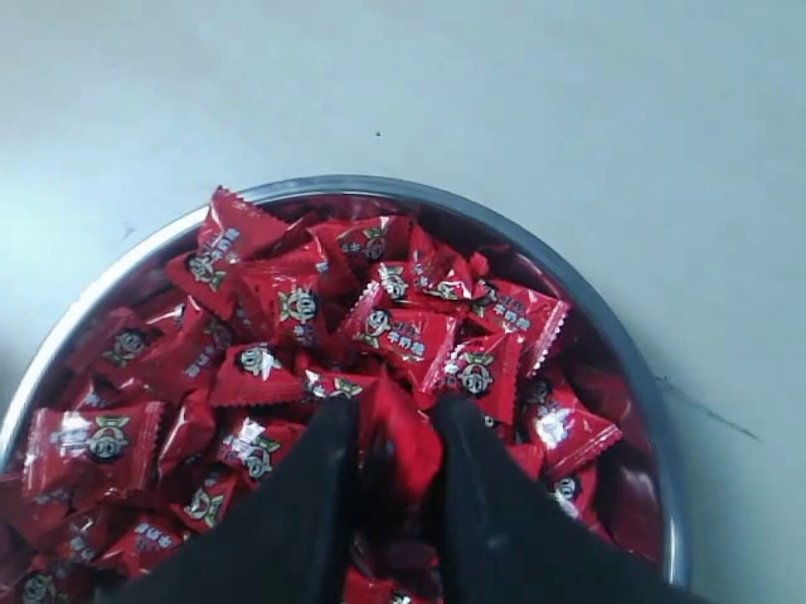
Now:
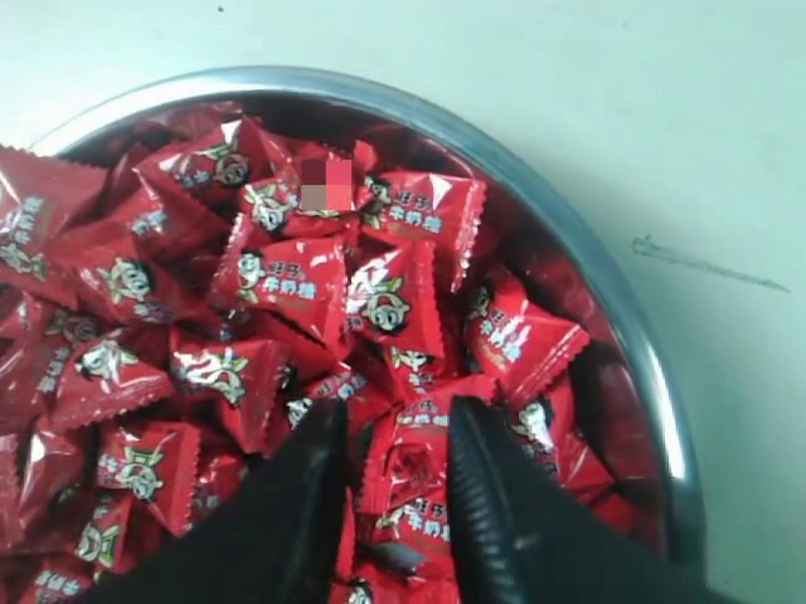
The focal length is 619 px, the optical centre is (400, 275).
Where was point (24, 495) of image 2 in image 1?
[165, 450]
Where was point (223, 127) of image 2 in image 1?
[381, 217]
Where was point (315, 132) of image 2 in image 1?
[446, 238]
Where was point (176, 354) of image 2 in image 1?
[307, 371]
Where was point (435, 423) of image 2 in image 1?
hidden
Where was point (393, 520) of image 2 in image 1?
hidden
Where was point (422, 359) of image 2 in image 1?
[491, 423]
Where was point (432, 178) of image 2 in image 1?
[529, 291]
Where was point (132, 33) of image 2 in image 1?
[305, 132]
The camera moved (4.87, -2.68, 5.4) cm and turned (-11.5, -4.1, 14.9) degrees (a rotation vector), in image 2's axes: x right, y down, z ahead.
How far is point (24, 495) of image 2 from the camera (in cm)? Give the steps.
In image 1: (165, 450)
Lens distortion: small
Without the rotation = (165, 450) rotated by (11.5, 4.1, -14.9) degrees = (256, 365)
Disparity in x = 256 − 24 = 232 px
Pixels from centre = 256 − 400 = -144 px
Depth = (focal length × move right − pixels from centre × move ahead) ÷ disparity = (619 × 4.87 − (-144) × 5.4) ÷ 232 = (3014.53 − (-777.6)) ÷ 232 = 3792.13 ÷ 232 = 16.3 cm
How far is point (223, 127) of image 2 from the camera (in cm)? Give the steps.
In image 1: (381, 217)
Lens distortion: small
Without the rotation = (381, 217) rotated by (11.5, 4.1, -14.9) degrees = (394, 90)
Disparity in x = 394 − 223 = 171 px
Pixels from centre = 394 − 400 = -6 px
Depth = (focal length × move right − pixels from centre × move ahead) ÷ disparity = (619 × 4.87 − (-6) × 5.4) ÷ 171 = (3014.53 − (-32.4)) ÷ 171 = 3046.93 ÷ 171 = 17.8 cm
